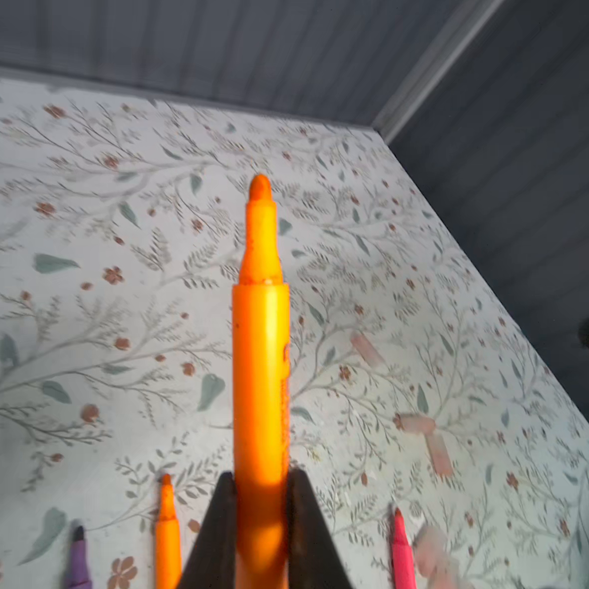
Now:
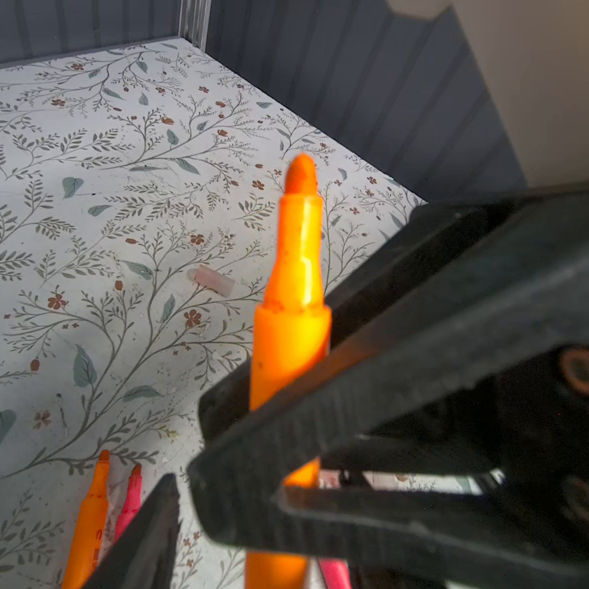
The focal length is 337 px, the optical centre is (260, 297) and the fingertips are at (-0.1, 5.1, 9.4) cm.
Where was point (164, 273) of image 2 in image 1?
[331, 326]
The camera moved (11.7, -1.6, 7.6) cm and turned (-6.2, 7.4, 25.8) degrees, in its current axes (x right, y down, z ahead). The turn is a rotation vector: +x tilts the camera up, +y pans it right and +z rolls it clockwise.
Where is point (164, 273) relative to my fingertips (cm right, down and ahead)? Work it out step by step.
In image 1: (331, 326)
Lens distortion: small
Corrected for the turn = (331, 326) rotated by (6.2, -7.4, -25.8) degrees = (285, 267)
Shift in x = 285 - 164 = 121 px
Pixels from centre = 285 - 260 = 25 px
Depth = (focal length * move right - pixels from centre * move ahead) / shift = (337 * 11.7 - 25 * 7.6) / 121 = (3942.9 - 190) / 121 = 3752.9 / 121 = 31.0 cm
Right of the camera = (x - centre x) * depth / focal length = (164 - 260) * 31.0 / 337 = -8.8 cm
Down from the camera = (y - centre y) * depth / focal length = (273 - 297) * 31.0 / 337 = -2.2 cm
From the fingertips = (right, down, depth) - fingertips = (-8.8, -2.2, 31.0) - (-0.1, 5.1, 9.4) = (-8.7, -7.3, 21.6) cm
Would the fingertips close on that exact spot? no
